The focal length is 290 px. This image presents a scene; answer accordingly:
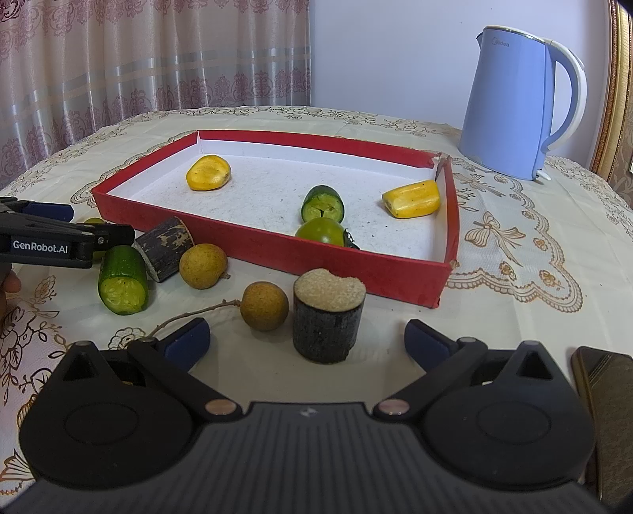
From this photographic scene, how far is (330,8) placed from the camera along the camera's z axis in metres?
0.978

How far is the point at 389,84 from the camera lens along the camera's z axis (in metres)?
1.046

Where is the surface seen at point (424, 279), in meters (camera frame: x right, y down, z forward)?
(0.065, 0.016, 0.156)

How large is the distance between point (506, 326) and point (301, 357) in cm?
12.9

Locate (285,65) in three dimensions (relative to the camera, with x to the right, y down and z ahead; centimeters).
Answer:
(-10.3, -85.7, 117.3)

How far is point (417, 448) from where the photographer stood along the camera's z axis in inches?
1.63

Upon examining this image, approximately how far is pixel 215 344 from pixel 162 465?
11.7 centimetres

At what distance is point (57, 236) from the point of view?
121 millimetres

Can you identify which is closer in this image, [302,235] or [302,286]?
[302,286]

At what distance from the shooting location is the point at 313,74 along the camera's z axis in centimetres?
123.4

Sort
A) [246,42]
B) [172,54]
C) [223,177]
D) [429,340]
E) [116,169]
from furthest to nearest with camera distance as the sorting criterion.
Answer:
[246,42]
[172,54]
[116,169]
[223,177]
[429,340]

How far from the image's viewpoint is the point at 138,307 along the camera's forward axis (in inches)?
6.21

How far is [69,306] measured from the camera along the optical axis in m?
0.156

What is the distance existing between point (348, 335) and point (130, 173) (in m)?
0.284

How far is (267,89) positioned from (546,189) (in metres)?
1.193

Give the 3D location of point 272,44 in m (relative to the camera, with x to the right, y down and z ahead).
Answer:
(-0.155, -0.914, 1.070)

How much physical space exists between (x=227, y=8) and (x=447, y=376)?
126.4cm

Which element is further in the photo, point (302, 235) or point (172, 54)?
point (172, 54)

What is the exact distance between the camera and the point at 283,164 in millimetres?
331

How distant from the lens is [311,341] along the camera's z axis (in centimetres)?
13.6

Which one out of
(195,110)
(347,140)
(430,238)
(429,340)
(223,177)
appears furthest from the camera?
(195,110)

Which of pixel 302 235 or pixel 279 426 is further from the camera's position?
pixel 302 235

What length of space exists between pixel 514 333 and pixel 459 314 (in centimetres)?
4.1
